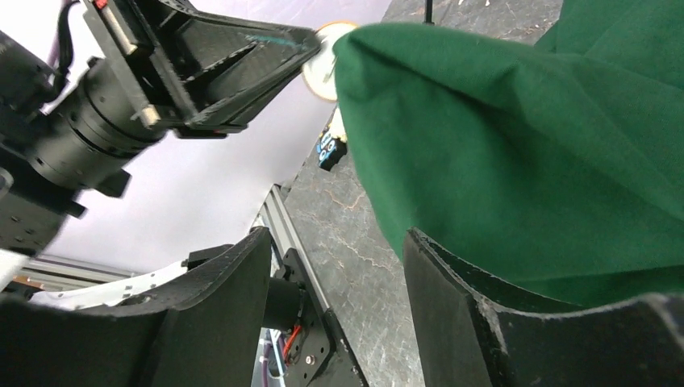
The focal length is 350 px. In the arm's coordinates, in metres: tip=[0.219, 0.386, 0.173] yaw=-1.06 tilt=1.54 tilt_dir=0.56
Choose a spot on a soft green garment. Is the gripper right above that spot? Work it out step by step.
Soft green garment: pixel (516, 139)
Going straight down, the gripper lands at: (532, 308)
Offset right in the picture ≈ 0.063 m (measured parallel to the ground, though from here the point appears left of the landing spot)
Offset up in the picture ≈ 0.041 m
Picture right, in the arm's axes = (cos(yaw), sin(yaw)) = (cos(-1.06), sin(-1.06)) = (0.489, -0.872)
Picture up, in the arm's axes = (-sin(yaw), cos(yaw)) = (0.872, 0.489)
Move = offset right * picture right + offset up * picture up = 0.063 * (0.489, -0.872) + 0.041 * (0.872, 0.489) = (0.067, -0.035) m
Target = tip + move = (0.219, 0.386) + (0.067, -0.035) = (0.286, 0.351) m
Distance to move = sqrt(0.067^2 + (-0.035)^2) = 0.076 m
Lined up (within 0.02 m)? 0.076 >= 0.02, so no
